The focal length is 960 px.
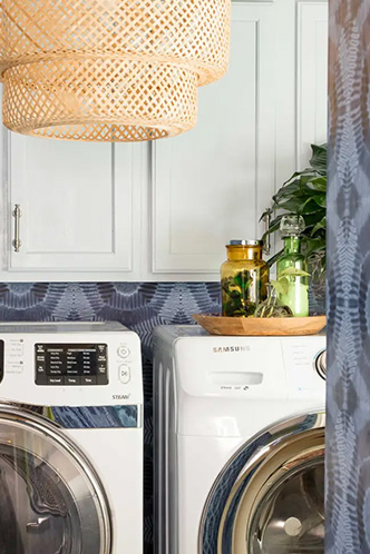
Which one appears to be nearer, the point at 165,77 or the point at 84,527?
the point at 165,77

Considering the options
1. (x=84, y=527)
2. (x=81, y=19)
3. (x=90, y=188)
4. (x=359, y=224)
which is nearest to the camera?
(x=359, y=224)

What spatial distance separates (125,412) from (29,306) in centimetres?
85

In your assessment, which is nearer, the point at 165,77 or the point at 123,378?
the point at 165,77

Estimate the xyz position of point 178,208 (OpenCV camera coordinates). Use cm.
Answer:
(-2, -19, 272)

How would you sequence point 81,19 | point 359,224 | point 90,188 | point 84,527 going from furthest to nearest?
point 90,188
point 84,527
point 81,19
point 359,224

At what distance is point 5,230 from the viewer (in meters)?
2.67

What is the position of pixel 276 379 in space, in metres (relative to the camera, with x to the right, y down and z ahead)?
(0.21, 0.24, 2.20)

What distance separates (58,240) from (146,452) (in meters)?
0.74

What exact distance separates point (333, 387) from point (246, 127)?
148 centimetres

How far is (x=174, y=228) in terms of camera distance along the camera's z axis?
272 centimetres

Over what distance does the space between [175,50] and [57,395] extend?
3.14ft

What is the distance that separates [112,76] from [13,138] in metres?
1.16

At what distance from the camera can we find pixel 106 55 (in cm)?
152

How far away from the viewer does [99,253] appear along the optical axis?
8.86 feet

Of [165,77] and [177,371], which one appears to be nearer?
[165,77]

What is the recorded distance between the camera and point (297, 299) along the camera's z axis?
2.36 meters

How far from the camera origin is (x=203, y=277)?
2.75 meters

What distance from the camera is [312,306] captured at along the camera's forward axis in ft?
9.53

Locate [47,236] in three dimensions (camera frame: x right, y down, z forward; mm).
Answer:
(-387, -114, 2678)

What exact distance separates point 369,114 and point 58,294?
6.18 ft

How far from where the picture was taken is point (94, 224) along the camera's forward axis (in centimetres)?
270

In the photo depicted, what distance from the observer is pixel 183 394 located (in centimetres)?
221
